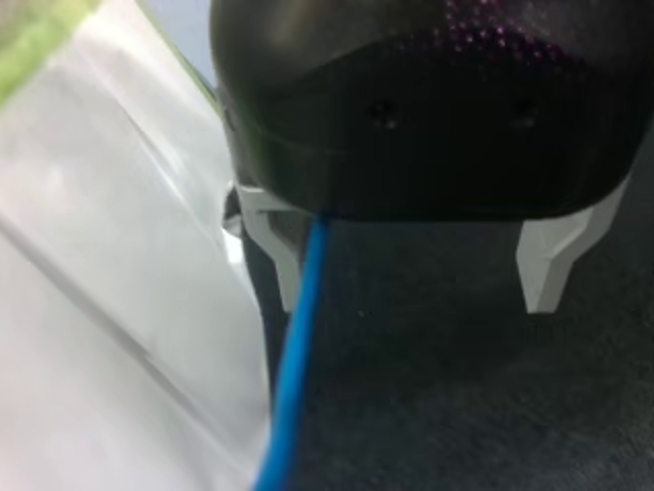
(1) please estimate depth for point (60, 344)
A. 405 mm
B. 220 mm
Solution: A
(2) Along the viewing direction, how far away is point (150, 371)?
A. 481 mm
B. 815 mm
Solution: A
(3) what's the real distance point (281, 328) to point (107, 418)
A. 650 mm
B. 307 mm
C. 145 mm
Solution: B
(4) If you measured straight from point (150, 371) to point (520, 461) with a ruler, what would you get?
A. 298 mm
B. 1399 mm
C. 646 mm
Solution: A
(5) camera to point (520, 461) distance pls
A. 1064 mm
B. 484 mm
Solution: B
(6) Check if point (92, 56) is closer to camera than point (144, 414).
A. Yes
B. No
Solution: B
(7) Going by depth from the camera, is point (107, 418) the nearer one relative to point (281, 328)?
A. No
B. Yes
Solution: B
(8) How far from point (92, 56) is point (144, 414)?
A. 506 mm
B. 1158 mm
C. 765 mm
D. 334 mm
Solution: D
